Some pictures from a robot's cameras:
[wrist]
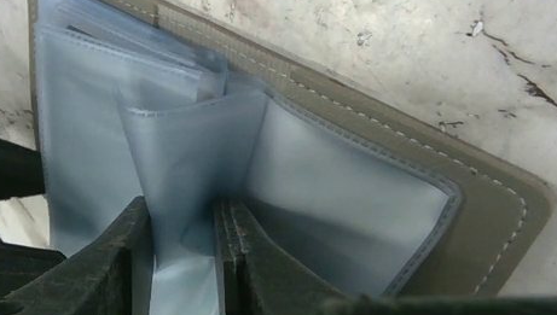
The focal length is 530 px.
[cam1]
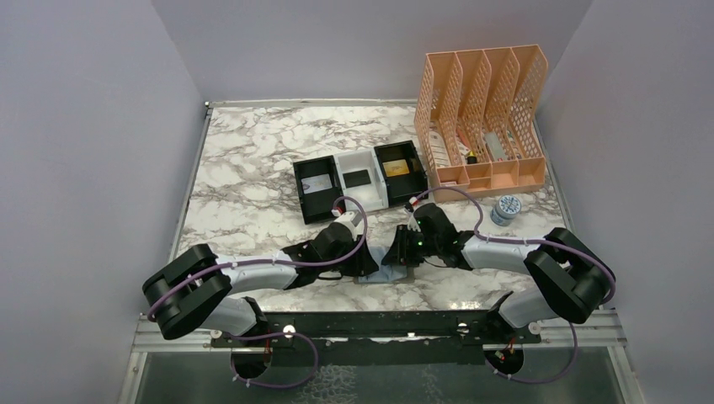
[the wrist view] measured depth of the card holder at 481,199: 110 millimeters
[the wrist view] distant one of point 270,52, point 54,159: point 54,159
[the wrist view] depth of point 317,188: 130 millimeters
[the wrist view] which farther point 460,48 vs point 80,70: point 80,70
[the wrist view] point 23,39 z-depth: 187 millimeters
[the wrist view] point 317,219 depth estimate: 132 millimeters
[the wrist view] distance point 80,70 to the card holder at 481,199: 106 millimeters
